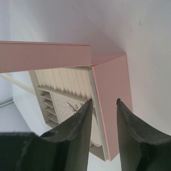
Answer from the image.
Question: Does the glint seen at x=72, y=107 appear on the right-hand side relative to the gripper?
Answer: no

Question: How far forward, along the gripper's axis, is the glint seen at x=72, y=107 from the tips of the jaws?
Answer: 0.074 m

